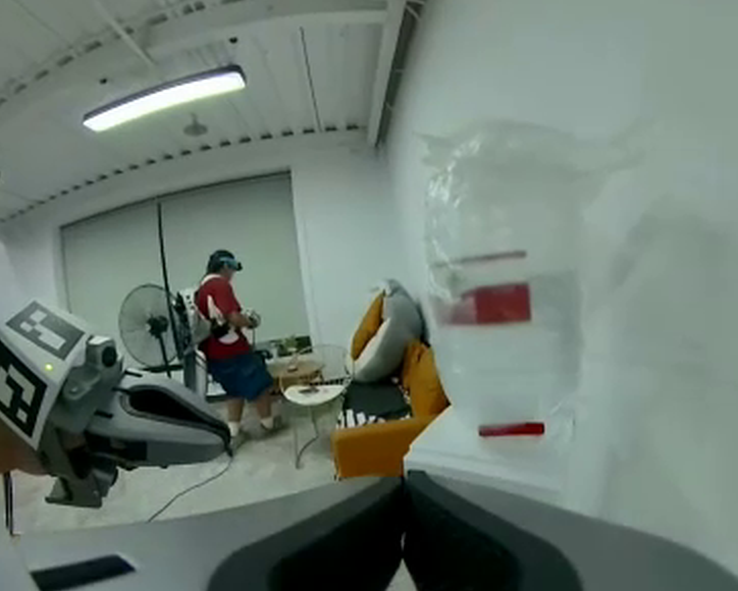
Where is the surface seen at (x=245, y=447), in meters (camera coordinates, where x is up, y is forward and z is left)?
(-1.250, 2.367, 1.071)

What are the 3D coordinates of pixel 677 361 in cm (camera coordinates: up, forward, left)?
(-10.2, 35.8, -51.8)

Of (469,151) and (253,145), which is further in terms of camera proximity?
(253,145)

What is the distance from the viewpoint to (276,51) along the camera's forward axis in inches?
81.03

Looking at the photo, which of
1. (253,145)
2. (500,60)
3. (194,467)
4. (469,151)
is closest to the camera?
(469,151)

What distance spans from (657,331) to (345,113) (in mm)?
3505

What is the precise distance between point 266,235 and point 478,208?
3.672m

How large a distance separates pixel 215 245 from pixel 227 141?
49.52 inches

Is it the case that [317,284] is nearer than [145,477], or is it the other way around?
[145,477]

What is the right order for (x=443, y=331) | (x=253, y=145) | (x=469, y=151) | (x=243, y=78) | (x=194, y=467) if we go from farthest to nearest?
(x=253, y=145) > (x=194, y=467) > (x=243, y=78) > (x=443, y=331) > (x=469, y=151)

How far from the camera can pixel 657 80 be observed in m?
0.330

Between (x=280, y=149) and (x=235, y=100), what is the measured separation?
95.7 centimetres

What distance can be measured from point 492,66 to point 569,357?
101.4 cm

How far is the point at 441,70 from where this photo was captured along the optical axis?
53.62 inches

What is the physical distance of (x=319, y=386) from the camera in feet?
7.313

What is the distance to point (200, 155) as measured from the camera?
3.551 m

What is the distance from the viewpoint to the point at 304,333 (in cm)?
374.1

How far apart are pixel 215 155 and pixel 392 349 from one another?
128.70 inches

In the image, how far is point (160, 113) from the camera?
251.6 centimetres

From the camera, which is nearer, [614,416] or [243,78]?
[614,416]

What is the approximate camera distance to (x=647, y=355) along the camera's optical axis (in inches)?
16.82

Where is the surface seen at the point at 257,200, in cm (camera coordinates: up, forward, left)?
(117.7, 374.4, 138.4)

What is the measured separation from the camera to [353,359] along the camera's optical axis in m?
2.441
